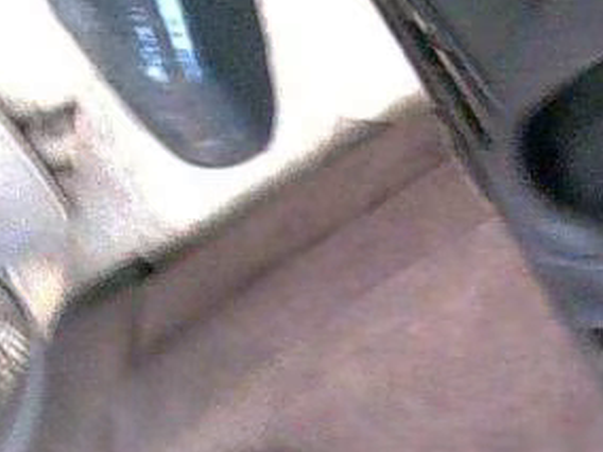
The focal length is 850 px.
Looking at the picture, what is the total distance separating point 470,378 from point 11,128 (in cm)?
49.2

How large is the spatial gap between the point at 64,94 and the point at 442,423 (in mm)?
470

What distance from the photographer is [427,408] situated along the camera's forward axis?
25.05 inches

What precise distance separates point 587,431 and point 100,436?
1.343 feet

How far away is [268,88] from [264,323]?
0.647 metres

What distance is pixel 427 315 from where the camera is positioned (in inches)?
25.15

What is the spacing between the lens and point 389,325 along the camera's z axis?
2.144 ft

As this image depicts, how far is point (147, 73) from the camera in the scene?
7.5 centimetres

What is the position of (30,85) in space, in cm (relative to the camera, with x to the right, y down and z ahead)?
(-24.7, -13.1, 82.7)

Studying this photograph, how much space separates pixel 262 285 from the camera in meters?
0.774

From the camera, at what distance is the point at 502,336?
613 millimetres

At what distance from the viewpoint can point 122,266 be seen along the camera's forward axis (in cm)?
96.3

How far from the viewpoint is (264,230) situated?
2.819 feet

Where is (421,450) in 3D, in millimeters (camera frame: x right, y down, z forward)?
(92, 172, 651)

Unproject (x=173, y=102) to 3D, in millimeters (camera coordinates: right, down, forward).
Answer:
(-11, -11, 80)

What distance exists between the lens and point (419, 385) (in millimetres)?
633

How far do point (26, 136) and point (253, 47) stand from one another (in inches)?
31.91
